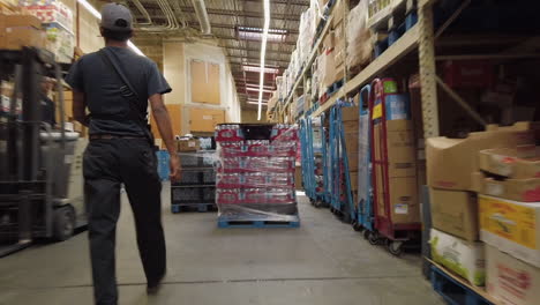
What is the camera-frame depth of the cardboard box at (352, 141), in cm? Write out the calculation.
Edges: (351, 133), (351, 152)
Actual span across the view ≈ 25.2 cm
Span in pixels = 152 - 133 = 19 px
Focal length ≈ 330 px
Distance from the camera = focal length · actual span / span in pixels = 330 · 25.2 / 19 = 437.7 cm
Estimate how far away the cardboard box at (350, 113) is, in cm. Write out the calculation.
Edges: (341, 113), (358, 113)
Actual span across the view ≈ 22.1 cm
Span in pixels = 358 - 341 = 17 px
Distance from the camera = focal length · actual span / span in pixels = 330 · 22.1 / 17 = 429.0 cm
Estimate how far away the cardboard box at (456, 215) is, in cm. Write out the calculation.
Edges: (463, 191), (463, 239)
Actual span across the view ≈ 27.9 cm
Span in pixels = 239 - 191 = 48 px
Distance from the camera = focal length · actual span / span in pixels = 330 · 27.9 / 48 = 191.8 cm
